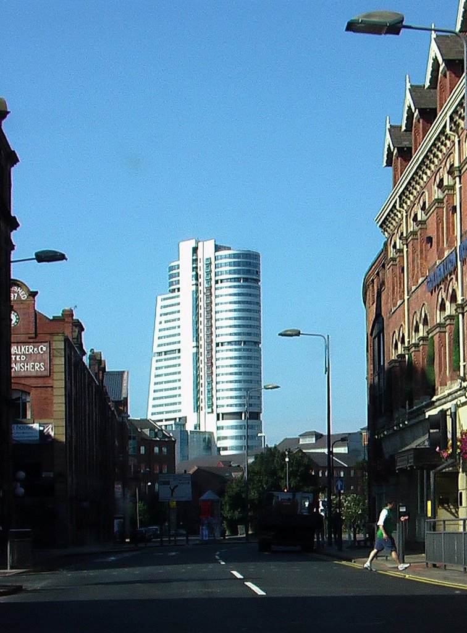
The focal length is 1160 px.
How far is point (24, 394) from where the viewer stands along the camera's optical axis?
66.1 meters

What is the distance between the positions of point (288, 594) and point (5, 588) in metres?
6.67

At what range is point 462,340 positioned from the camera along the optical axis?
1364 inches

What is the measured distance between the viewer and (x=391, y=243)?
4859 centimetres

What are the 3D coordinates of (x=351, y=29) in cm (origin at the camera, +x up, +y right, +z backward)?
(446, 184, -1806)

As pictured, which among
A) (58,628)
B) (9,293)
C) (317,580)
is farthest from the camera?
(9,293)

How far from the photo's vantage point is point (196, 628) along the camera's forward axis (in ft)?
44.5

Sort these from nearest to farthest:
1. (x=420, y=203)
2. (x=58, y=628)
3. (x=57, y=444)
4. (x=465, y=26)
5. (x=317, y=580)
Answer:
(x=58, y=628) < (x=317, y=580) < (x=465, y=26) < (x=420, y=203) < (x=57, y=444)

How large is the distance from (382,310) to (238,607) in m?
35.8

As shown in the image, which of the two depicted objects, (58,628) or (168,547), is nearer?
(58,628)

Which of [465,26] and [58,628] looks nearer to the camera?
[58,628]

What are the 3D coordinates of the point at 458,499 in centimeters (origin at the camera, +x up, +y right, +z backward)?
(-580, 711, -3669)

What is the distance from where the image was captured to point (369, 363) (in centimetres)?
5588

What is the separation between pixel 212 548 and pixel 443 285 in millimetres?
29140

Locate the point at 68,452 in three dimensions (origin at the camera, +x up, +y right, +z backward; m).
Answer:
(-7.78, -9.45, -66.50)

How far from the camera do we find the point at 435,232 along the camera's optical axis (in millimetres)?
38906

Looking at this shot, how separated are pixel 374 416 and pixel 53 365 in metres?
20.5

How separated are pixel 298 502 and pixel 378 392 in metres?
7.72

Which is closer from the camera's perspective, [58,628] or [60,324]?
[58,628]

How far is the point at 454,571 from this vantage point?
25719mm

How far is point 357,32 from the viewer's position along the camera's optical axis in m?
18.1

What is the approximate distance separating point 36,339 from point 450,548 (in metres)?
44.0

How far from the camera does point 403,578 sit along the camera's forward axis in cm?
2392
